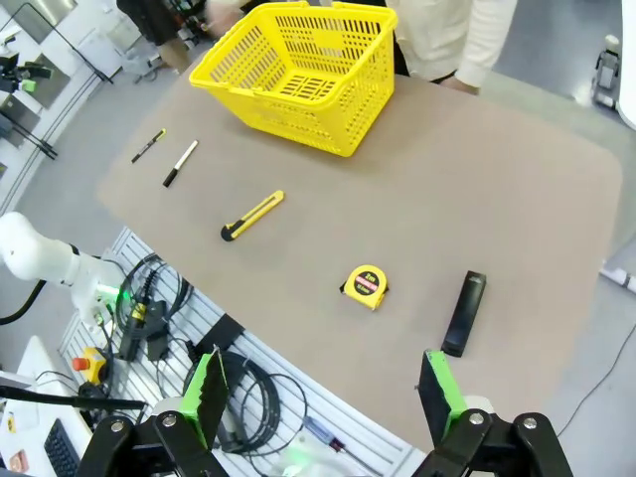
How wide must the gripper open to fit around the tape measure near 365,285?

6.1 centimeters

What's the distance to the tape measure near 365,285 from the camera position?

53.6 centimeters

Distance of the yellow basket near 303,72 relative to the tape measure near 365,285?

54.0 centimeters

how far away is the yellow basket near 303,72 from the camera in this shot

78.3 centimeters

